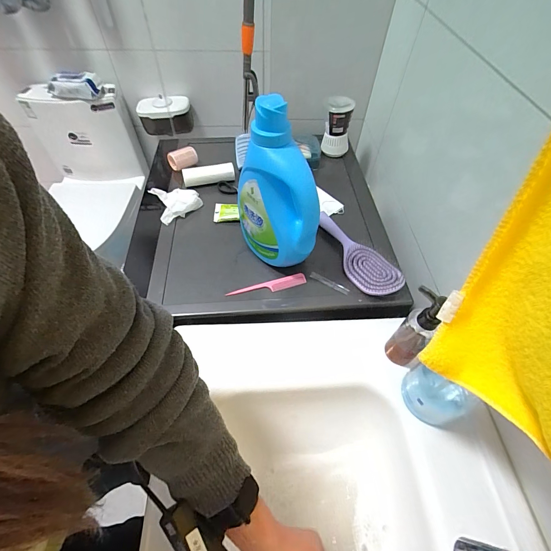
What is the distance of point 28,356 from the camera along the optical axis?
0.18 meters

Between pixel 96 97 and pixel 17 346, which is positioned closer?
pixel 17 346

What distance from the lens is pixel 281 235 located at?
53.1 cm

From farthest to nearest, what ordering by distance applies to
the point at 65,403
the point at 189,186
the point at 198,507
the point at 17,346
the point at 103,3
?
1. the point at 103,3
2. the point at 189,186
3. the point at 198,507
4. the point at 65,403
5. the point at 17,346

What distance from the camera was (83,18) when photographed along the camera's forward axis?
1072mm

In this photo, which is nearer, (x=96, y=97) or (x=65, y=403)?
(x=65, y=403)

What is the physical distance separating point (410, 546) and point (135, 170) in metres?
1.51

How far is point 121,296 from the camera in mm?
239

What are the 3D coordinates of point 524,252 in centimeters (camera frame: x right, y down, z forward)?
(20.4, -1.9, 25.3)

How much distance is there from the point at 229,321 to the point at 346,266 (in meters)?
0.25

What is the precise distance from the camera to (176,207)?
0.68 meters

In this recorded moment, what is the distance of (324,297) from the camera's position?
0.58 m

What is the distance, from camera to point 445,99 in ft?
2.48

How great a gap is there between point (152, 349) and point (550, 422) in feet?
1.03

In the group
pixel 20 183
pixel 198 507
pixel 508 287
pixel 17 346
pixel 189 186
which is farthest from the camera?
pixel 189 186

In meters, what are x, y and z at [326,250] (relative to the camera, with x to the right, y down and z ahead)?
(0.104, -0.050, 0.629)

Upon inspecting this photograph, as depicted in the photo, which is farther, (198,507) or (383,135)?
(383,135)

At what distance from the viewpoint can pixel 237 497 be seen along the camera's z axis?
1.007ft

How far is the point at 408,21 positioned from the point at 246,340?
0.83 metres

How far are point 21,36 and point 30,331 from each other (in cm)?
142.7

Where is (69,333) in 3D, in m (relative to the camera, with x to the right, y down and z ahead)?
(-0.127, 0.036, 0.192)

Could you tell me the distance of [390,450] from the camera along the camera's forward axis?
48.5cm

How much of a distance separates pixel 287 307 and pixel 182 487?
319 mm
